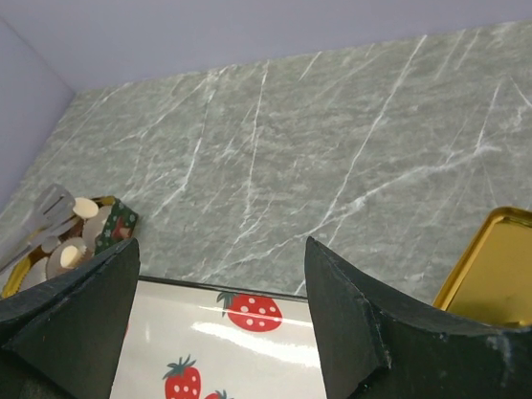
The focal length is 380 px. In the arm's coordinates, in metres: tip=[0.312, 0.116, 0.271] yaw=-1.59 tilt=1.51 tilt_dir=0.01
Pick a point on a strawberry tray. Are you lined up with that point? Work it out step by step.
Strawberry tray: pixel (216, 359)
Spot straight below the gripper: (361, 373)
Error right in the image ≈ -0.147 m
Error up in the image ≈ 0.027 m
Image right, in the arm's axes = (cos(yaw), sin(yaw)) = (cos(-1.59), sin(-1.59)) = (-0.019, -1.000)
Image up, in the arm's axes = (-sin(yaw), cos(yaw)) = (1.000, -0.019)
Move = error right · image right + error up · image up = -0.147 · (-0.019, -1.000) + 0.027 · (1.000, -0.019) = (0.030, 0.146) m
Goal = tip + move = (0.312, 0.116) + (0.030, 0.146) = (0.342, 0.262) m
Length of the move = √(0.030² + 0.146²) = 0.149 m
Lined up (within 0.02 m)? 0.149 ≥ 0.02, so no
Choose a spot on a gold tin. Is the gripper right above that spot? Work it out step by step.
Gold tin: pixel (486, 289)
Spot straight below the gripper: (361, 373)
Error right in the image ≈ 0.119 m
Error up in the image ≈ 0.056 m
Image right, in the arm's axes = (cos(yaw), sin(yaw)) = (cos(-1.59), sin(-1.59)) = (-0.019, -1.000)
Image up, in the arm's axes = (-sin(yaw), cos(yaw)) = (1.000, -0.019)
Move = error right · image right + error up · image up = 0.119 · (-0.019, -1.000) + 0.056 · (1.000, -0.019) = (0.054, -0.120) m
Goal = tip + move = (0.312, 0.116) + (0.054, -0.120) = (0.366, -0.004) m
Length of the move = √(0.054² + (-0.120)²) = 0.132 m
Lined up (within 0.02 m)? 0.132 ≥ 0.02, so no
